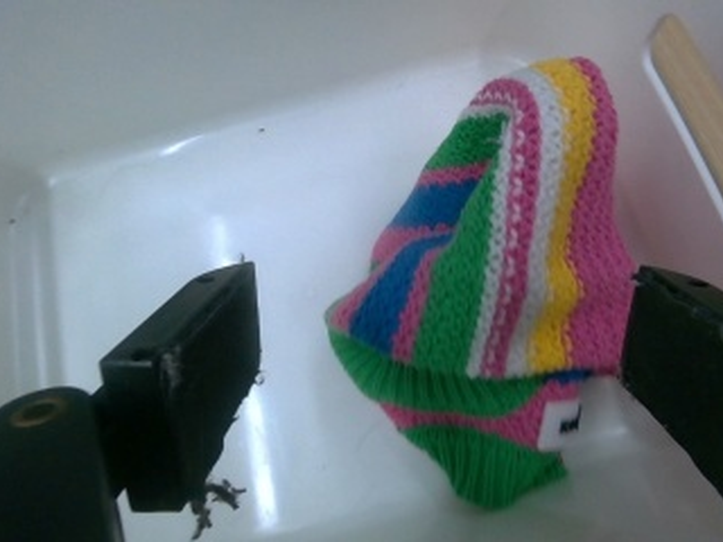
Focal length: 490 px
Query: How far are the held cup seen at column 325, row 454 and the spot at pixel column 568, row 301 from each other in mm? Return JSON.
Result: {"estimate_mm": null}
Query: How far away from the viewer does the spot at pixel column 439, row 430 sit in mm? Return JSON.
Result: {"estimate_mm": 157}
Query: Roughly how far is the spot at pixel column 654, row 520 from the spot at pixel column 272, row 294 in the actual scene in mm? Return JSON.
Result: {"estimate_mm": 166}
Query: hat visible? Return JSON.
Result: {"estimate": true}
